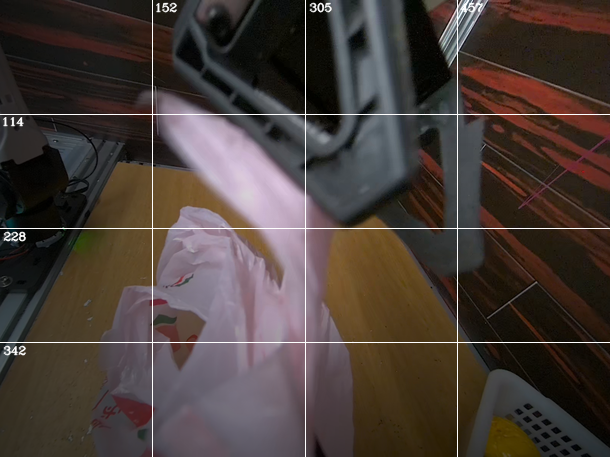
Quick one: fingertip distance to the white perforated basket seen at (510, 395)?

41.5 cm

